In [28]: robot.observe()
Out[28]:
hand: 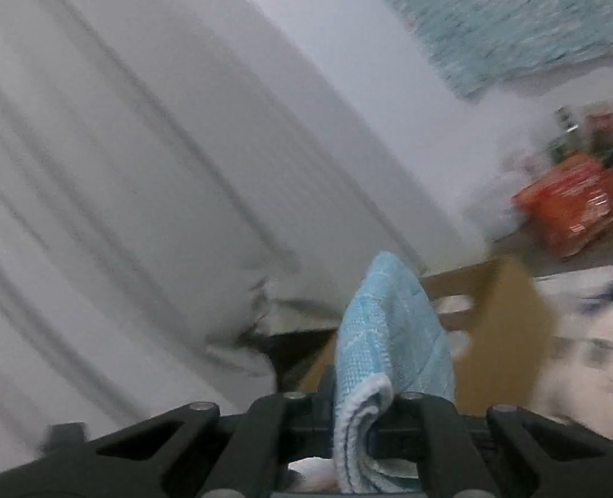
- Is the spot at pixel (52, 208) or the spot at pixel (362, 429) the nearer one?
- the spot at pixel (362, 429)
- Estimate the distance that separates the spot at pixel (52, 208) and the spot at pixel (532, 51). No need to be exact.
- 1.8 m
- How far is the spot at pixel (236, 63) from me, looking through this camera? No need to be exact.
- 1.5 m
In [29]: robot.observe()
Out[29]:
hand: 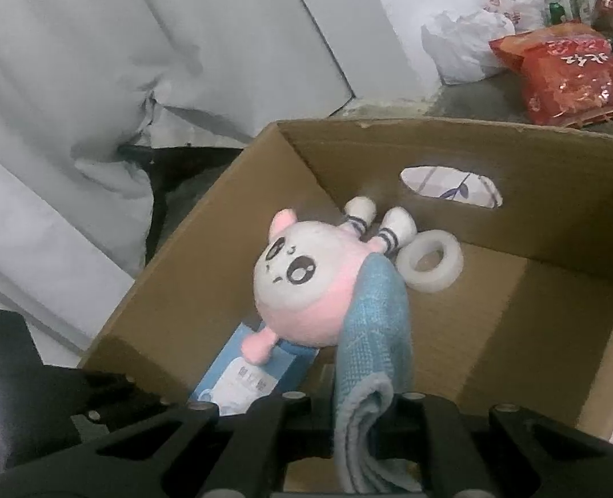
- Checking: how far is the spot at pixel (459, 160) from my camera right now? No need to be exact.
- 0.3 m
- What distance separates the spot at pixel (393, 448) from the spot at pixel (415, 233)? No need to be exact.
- 0.3 m
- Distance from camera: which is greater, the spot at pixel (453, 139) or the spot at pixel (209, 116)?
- the spot at pixel (209, 116)
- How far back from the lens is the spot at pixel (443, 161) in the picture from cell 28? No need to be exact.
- 1.5 m
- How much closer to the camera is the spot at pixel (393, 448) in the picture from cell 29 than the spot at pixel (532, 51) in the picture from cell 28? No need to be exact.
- 1.2 m
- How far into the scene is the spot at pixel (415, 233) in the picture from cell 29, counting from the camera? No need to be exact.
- 0.3 m
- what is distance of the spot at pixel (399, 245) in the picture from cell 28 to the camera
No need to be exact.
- 1.7 m
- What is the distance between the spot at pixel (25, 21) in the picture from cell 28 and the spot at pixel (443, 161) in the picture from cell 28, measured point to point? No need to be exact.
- 1.7 m
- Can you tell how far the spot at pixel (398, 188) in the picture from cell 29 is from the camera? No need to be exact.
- 0.3 m
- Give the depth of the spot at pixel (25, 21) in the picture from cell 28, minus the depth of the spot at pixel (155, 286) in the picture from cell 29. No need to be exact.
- 0.9 m
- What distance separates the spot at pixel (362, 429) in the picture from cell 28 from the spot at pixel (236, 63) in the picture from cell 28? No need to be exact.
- 1.6 m
